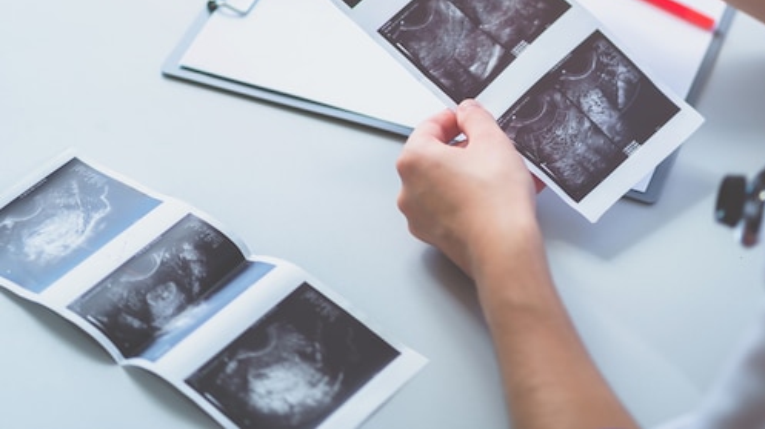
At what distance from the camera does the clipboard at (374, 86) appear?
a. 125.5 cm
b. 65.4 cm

a

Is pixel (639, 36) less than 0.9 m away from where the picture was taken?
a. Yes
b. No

b

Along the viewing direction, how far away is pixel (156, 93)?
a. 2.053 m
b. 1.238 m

b

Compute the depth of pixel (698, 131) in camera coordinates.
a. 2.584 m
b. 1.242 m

b

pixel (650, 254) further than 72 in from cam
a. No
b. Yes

a

